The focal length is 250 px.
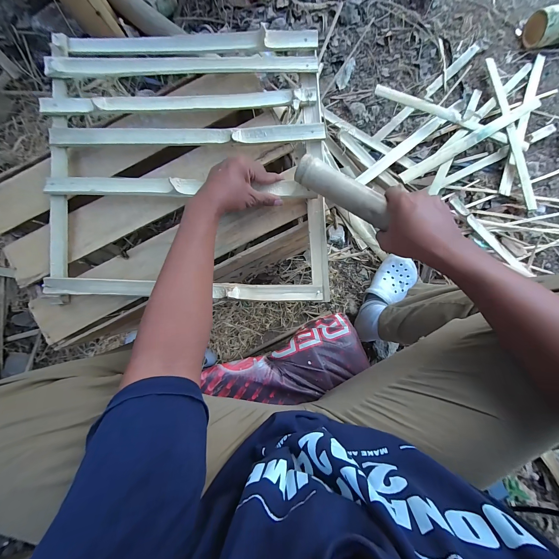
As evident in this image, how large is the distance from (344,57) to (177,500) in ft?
3.78

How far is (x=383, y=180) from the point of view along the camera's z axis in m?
0.76

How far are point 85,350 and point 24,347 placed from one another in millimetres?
254

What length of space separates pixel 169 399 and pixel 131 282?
0.983ft

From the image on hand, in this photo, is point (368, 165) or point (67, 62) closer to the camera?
point (67, 62)

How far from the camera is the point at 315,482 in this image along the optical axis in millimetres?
249

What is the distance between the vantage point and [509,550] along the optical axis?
0.18 meters

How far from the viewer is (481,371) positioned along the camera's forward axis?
323 millimetres

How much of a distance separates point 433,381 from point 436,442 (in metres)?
0.08

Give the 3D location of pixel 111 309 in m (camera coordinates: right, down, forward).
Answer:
(-0.322, 0.058, 0.475)

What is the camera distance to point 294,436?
0.32 meters

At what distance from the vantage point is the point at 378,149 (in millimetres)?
786

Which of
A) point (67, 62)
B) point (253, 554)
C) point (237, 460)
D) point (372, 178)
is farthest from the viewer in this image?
point (372, 178)

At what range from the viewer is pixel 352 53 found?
2.700 ft

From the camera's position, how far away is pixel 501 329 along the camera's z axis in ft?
0.97

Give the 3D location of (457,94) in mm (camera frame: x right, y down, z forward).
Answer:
(567, -588, 790)

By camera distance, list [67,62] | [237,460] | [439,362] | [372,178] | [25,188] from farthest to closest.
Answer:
[372,178] > [25,188] > [67,62] > [439,362] > [237,460]

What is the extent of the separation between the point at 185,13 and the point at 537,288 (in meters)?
1.23

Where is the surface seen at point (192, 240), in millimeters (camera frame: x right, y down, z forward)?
(-124, -56, 353)

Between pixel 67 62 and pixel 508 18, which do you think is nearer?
pixel 67 62

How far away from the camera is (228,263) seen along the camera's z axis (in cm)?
48.4

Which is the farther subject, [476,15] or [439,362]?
[476,15]

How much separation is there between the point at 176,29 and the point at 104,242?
0.82 meters
